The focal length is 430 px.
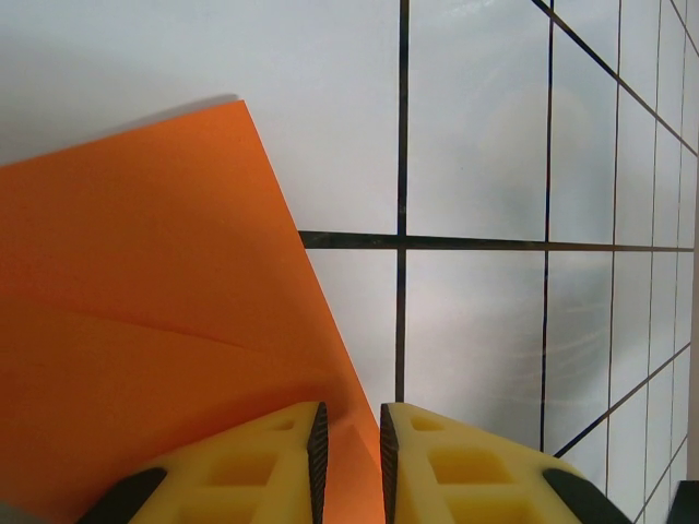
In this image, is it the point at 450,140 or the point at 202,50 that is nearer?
the point at 202,50

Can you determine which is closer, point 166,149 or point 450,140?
point 166,149

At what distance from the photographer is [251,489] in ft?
0.196

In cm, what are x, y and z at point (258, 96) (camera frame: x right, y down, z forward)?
(-1.8, -3.4, 8.7)

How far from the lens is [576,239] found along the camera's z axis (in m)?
0.213

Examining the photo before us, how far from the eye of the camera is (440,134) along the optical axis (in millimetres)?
131

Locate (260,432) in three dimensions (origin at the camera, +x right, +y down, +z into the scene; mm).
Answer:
(-15, 30, 76)

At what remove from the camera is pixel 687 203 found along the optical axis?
42.7cm

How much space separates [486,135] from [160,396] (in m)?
0.130

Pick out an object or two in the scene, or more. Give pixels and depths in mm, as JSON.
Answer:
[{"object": "orange paper", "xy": [142, 306], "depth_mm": 71}]

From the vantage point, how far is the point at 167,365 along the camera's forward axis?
0.243 ft

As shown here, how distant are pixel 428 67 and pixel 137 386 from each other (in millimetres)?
112

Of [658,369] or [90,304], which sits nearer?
[90,304]

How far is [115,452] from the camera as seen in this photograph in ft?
0.225

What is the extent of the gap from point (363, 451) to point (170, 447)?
5.0cm

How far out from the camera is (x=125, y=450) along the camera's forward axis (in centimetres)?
7.0

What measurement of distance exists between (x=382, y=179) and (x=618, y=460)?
282 millimetres

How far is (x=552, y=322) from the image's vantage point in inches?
7.71
